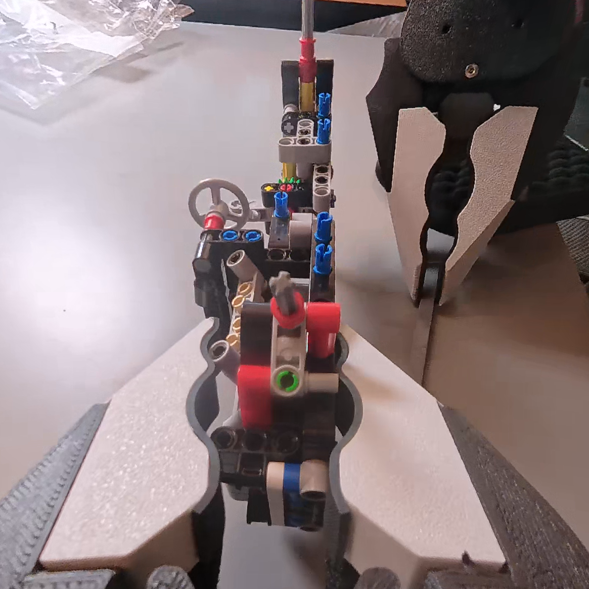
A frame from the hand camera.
Point <220, 27> is how far from the camera, in centimeters? Digits only.
=> 61.5
closer to camera: the grey table at <28, 375> or the grey steering wheel at <217, 198>?
=> grey steering wheel
depth from camera for point <114, 502>
(Unit: centimeters) Digits only.
=> 6.5
I want to know how far point <168, 512> is from the camera. (Unit: centimeters) Digits only.
=> 6.3
Estimate, in the real 3D scene, the distance from the grey table at <28, 375> to the grey steering wheel at <217, 198>. (Unit: centimeters) Digits only.
=> 14.0
point <53, 588> or point <546, 224> nearer to camera
=> point <53, 588>
Please compute the straight-line distance between point <114, 502> and point <53, 588>. (Unit: centimeters) Digits only.
=> 1.5
